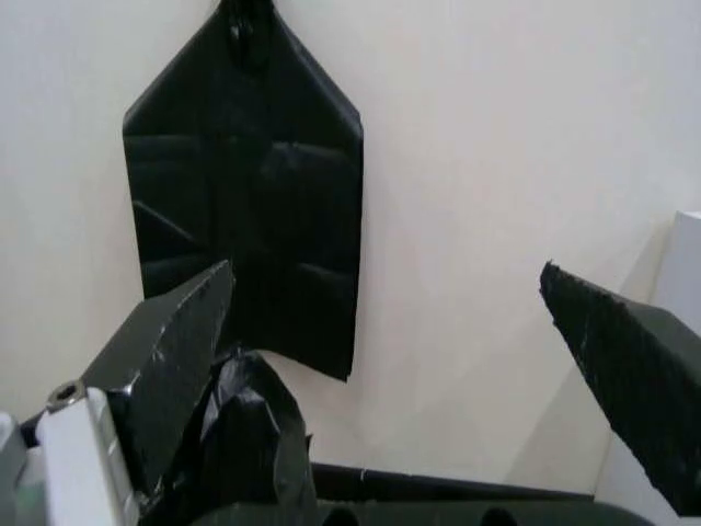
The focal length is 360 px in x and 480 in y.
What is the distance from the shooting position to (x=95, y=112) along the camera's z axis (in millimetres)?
495

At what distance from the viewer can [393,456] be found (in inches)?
23.22

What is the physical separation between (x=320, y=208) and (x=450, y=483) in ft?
1.340

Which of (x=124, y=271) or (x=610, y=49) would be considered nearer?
(x=610, y=49)

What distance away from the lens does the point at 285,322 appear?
51.0cm

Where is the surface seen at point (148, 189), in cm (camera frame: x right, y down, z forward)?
(-25.6, -7.2, 45.8)

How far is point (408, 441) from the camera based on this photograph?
0.580 metres

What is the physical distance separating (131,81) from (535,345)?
634mm

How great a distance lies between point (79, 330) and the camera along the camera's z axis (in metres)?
0.581

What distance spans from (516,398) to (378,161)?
34.5 cm

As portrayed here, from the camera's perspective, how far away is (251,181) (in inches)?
18.44

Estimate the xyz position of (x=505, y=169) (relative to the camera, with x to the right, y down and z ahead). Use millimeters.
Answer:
(209, -93, 470)

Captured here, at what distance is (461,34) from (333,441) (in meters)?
0.488

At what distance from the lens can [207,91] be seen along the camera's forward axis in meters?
0.449

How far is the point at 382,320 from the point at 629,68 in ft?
1.283

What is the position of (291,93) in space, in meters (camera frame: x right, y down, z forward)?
(-0.068, -0.157, 0.442)

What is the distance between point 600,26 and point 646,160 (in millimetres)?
142

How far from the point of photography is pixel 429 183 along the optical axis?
1.583 ft

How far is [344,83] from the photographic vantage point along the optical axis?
0.461 m
